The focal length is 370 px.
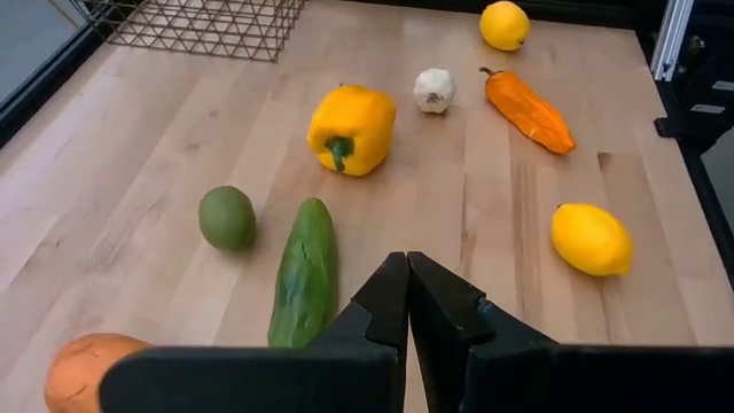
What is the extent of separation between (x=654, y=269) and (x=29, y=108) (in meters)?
0.661

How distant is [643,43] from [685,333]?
0.413 m

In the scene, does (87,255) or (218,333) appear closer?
(218,333)

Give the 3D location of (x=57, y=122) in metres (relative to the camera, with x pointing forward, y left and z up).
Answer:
(0.413, 0.351, 0.099)

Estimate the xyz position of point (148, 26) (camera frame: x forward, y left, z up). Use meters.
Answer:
(0.515, 0.310, 0.257)

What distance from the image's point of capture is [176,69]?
1.533 ft

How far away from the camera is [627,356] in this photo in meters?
0.035

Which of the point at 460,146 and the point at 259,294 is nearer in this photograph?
the point at 259,294

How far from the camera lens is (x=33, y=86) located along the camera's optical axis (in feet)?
1.377

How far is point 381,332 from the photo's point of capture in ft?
0.205

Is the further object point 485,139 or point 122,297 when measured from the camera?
point 485,139

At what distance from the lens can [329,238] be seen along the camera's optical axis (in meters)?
0.305

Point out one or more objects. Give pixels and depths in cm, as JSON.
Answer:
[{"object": "cucumber", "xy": [304, 273], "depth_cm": 27.5}]

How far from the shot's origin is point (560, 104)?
1.436 feet

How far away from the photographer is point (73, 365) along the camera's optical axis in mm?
222

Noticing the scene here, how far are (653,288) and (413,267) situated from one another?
0.322 metres

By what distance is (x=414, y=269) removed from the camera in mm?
93

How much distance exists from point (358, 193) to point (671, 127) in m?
0.360
